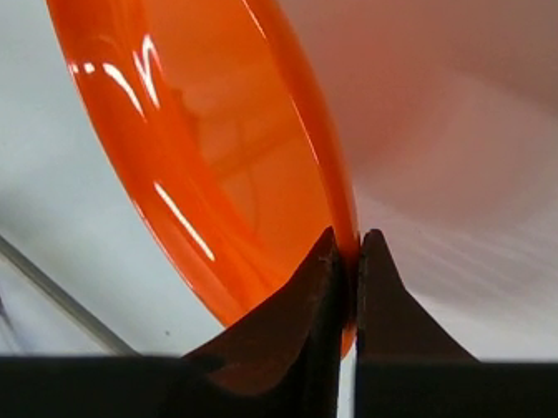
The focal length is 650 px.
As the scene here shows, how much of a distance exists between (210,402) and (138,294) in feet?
1.347

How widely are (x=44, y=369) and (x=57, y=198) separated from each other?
471mm

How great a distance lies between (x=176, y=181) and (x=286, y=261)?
5.5 cm

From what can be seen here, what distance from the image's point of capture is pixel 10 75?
458 mm

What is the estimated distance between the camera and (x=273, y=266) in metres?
0.205

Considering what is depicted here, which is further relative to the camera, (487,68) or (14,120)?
(14,120)

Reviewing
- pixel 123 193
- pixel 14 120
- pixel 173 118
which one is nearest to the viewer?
pixel 173 118

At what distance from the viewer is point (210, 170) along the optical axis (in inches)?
8.56

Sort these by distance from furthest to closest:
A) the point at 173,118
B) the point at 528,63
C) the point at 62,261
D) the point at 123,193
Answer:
the point at 62,261, the point at 123,193, the point at 173,118, the point at 528,63

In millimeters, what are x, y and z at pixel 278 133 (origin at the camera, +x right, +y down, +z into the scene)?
(0, -20, 177)

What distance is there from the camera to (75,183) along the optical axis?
44.9 centimetres

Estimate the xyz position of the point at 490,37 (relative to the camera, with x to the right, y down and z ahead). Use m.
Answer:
(0.057, -0.046, 0.166)

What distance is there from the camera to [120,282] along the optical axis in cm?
46.0

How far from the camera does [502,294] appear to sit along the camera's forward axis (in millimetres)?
201

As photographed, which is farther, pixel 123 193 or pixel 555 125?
pixel 123 193

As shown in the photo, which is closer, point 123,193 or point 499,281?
point 499,281

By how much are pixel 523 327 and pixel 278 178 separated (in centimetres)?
9.1

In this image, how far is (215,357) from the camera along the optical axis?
0.264 feet

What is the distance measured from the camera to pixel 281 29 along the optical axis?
120 millimetres

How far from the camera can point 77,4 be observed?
8.24 inches

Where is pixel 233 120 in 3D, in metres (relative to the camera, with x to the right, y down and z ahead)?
(-0.013, -0.026, 0.194)

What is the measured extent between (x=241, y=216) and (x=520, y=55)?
99 mm
